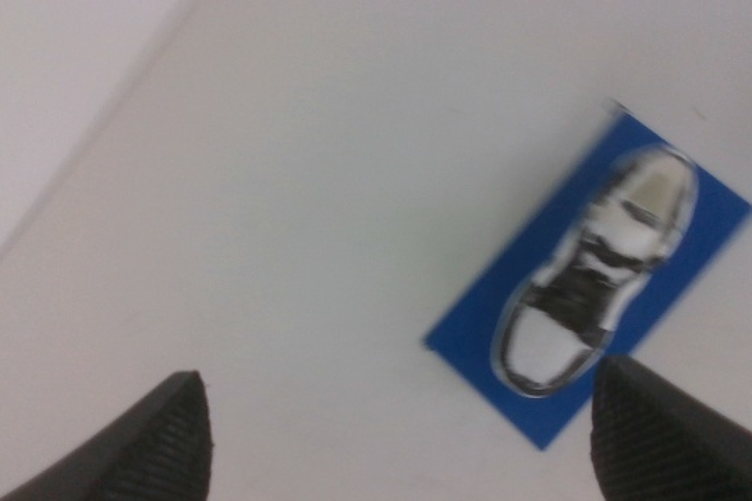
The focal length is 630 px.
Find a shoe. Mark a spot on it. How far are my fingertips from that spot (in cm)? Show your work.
Where the fingertips would meet: at (412, 405), depth ≈ 11.9 cm
Shoe: at (588, 272), depth ≈ 33.4 cm
Ahead = object depth - fingertip depth = 33.4 - 11.9 = 21.5 cm
Right of the fingertips ≈ 10.0 cm
Down from the fingertips ≈ -1.9 cm
Distance = √(ahead² + right² + down²) = √(21.5² + 10.0² + (-1.9)²) = 23.8 cm
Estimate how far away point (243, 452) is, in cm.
42.4
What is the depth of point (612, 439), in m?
0.11
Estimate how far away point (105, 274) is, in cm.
46.7
